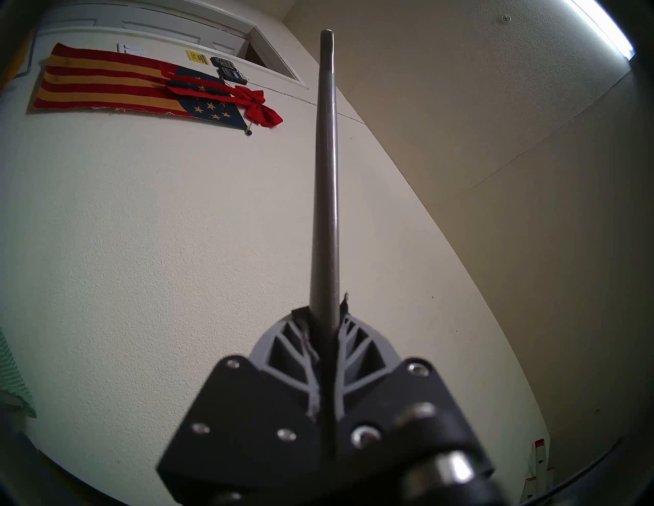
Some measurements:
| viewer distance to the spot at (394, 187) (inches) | 66.5 |
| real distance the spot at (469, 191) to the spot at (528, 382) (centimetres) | 152.4 |
